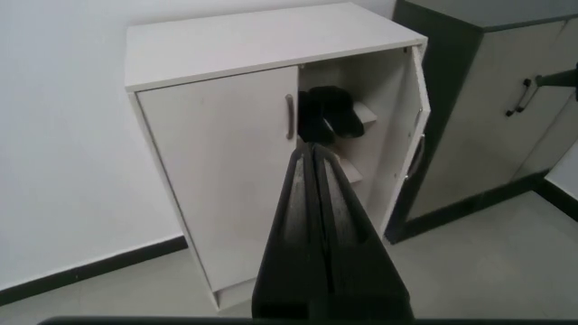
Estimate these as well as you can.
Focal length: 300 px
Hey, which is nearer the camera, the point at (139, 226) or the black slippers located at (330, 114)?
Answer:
black slippers located at (330, 114)
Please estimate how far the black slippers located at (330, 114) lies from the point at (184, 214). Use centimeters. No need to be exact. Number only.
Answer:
39
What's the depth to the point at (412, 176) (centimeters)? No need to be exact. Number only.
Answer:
90
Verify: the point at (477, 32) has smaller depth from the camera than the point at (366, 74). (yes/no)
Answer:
Yes
